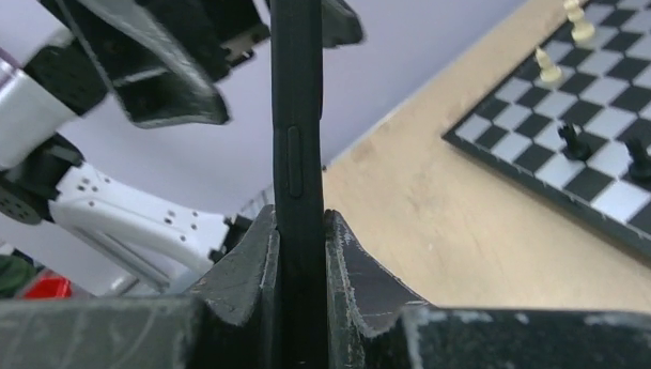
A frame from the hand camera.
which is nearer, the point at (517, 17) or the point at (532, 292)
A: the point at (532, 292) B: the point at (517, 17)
A
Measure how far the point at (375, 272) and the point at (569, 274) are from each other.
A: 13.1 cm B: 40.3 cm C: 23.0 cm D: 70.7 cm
B
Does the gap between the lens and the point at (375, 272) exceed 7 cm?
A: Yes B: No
A
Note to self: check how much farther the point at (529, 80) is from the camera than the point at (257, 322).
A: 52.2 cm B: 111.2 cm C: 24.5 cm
A
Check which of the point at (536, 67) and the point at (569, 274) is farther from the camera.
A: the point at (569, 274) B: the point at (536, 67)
B
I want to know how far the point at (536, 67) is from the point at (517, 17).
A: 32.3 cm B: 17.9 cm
B
